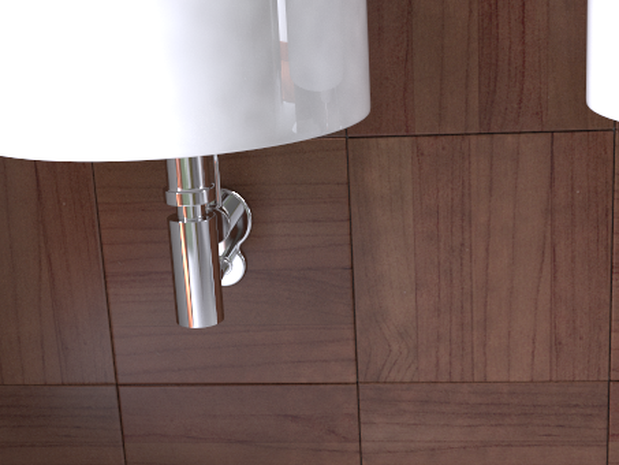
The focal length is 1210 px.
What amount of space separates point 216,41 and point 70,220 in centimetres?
55

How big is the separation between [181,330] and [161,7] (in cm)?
61

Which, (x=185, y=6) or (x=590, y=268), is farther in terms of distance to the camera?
(x=590, y=268)

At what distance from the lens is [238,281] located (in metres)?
1.51

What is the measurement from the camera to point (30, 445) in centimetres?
162

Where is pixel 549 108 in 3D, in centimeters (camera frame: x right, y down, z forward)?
(28, -14, 142)

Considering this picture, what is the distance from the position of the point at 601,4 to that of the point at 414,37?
1.06ft

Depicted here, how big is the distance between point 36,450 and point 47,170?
39cm

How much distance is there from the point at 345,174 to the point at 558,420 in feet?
1.36

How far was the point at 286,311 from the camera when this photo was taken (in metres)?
1.52

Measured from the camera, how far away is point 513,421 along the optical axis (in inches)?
60.3

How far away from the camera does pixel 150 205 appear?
4.95 feet

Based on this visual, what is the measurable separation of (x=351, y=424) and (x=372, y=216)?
0.92 feet

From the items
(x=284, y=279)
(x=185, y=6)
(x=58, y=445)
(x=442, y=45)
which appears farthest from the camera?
(x=58, y=445)

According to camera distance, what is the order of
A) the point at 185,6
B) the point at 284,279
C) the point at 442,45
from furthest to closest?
the point at 284,279 → the point at 442,45 → the point at 185,6

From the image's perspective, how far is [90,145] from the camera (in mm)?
1066

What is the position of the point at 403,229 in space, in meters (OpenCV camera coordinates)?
(0.12, 0.00, 1.48)

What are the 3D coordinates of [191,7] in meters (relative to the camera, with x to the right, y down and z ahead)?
(-0.10, -0.19, 1.04)

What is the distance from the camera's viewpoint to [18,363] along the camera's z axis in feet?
5.22

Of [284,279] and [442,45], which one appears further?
[284,279]

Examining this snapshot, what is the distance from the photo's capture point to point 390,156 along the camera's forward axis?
1459mm

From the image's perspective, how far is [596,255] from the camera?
4.79ft

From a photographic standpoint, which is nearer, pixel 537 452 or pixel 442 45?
pixel 442 45
